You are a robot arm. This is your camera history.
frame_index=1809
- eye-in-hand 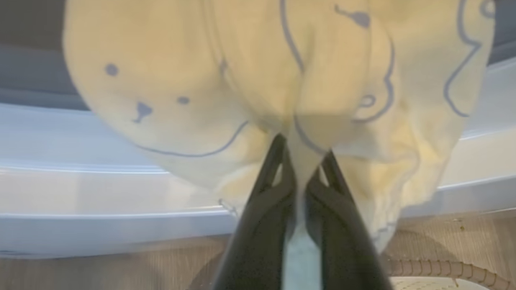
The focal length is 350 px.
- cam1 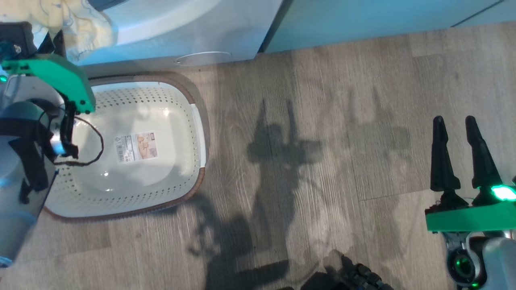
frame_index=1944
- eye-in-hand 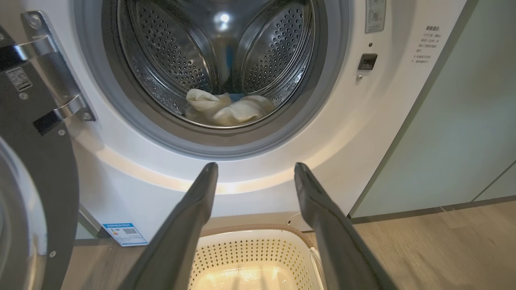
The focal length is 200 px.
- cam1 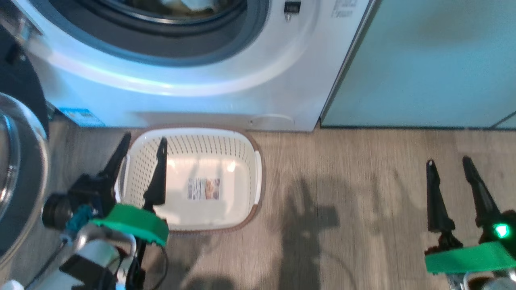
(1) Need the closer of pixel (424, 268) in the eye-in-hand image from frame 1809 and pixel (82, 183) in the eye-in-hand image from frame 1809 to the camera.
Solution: Should be pixel (82, 183) in the eye-in-hand image from frame 1809.
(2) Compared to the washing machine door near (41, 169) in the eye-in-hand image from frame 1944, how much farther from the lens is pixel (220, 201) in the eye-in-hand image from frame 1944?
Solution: My estimate is 20 centimeters.
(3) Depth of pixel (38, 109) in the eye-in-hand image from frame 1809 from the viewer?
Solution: It's 12 centimeters away.
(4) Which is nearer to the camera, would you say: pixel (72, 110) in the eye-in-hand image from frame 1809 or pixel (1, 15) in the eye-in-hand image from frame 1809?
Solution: That would be pixel (1, 15) in the eye-in-hand image from frame 1809.
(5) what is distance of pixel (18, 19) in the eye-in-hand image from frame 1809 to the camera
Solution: I'd say 9 centimeters.
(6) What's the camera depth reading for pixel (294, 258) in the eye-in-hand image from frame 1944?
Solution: I'd say 46 centimeters.
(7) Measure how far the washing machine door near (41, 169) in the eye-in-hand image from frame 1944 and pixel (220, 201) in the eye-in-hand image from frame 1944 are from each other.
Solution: About 28 centimeters.
